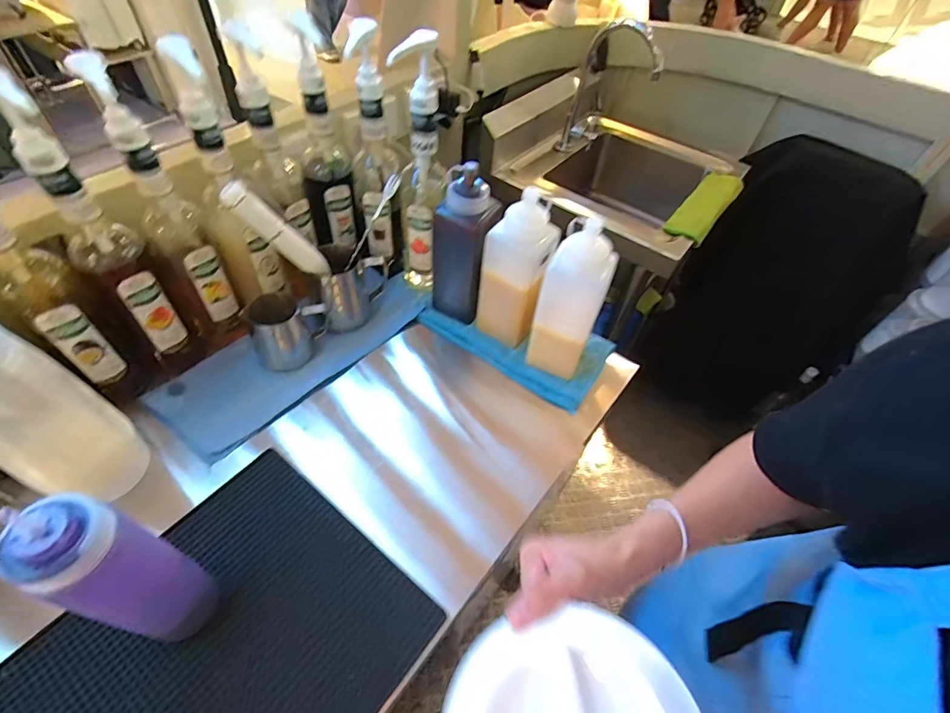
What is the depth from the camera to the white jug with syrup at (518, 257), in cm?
64.4
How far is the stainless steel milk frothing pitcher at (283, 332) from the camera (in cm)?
65.3
